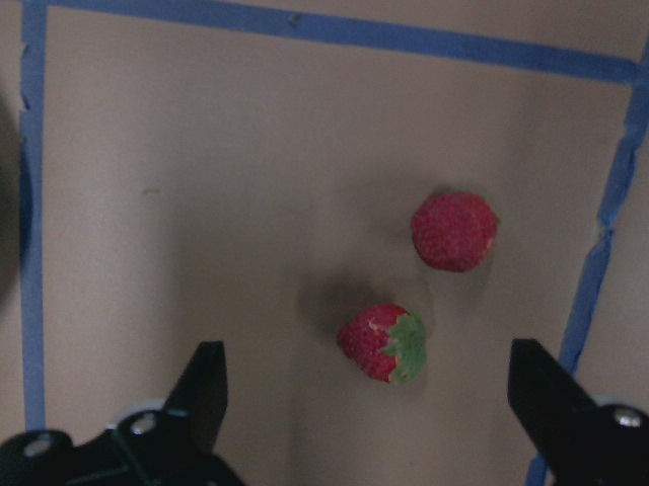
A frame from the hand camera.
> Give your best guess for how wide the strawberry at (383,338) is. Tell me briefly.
Somewhere near 3.1 cm.
